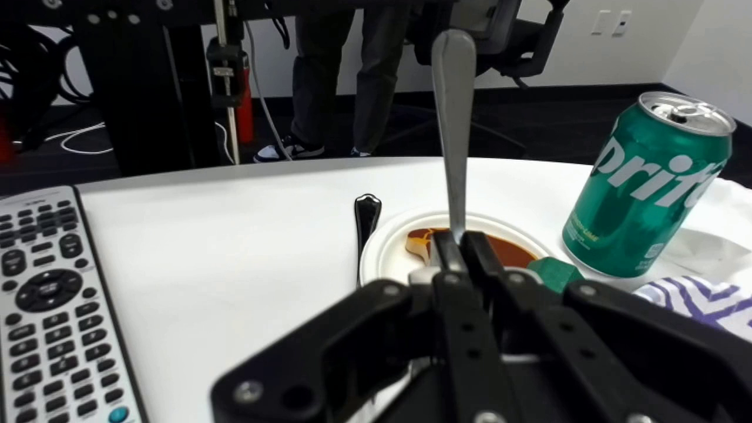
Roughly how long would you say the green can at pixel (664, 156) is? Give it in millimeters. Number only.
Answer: 127
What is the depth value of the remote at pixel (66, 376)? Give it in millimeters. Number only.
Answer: 198
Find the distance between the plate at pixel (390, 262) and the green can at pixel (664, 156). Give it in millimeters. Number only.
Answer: 180
